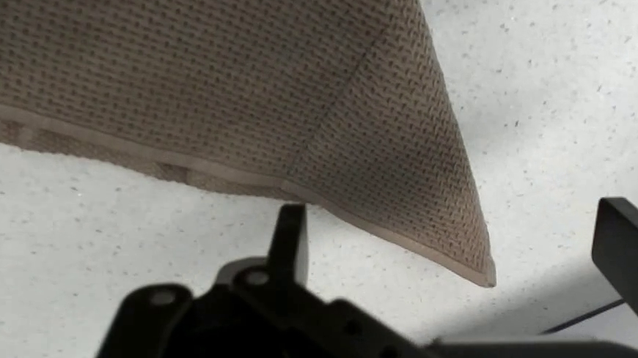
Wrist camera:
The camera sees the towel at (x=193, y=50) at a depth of 9.0in.
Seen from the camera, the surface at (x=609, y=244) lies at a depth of 5.9in.
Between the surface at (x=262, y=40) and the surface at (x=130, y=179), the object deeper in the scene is the surface at (x=130, y=179).
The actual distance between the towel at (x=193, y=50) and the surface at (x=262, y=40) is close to 1.2in.
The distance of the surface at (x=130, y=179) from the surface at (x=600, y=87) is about 10.1in.
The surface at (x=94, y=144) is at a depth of 10.0in.
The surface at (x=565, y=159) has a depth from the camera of 12.5in.
